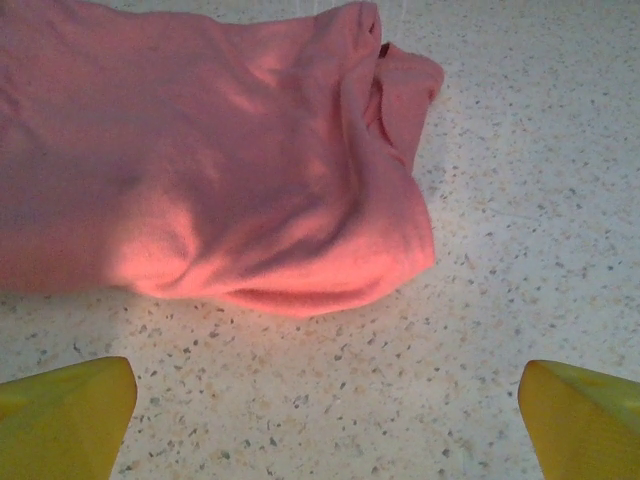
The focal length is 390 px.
* **the t-shirt near (200, 170) z-depth (cm):** 18
* **depth difference (pixel (565, 236) farther than pixel (86, 357)) (cm):** 5
* **camera range to pixel (83, 311) (cm):** 17
* **pixel (157, 259) range from camera (cm):** 15
* **pixel (264, 58) range from camera (cm):** 24
* **depth difference (pixel (486, 206) farther than pixel (94, 304)) (cm):** 4
* **measured distance the t-shirt near (200, 170) to pixel (565, 236) (cm):** 19
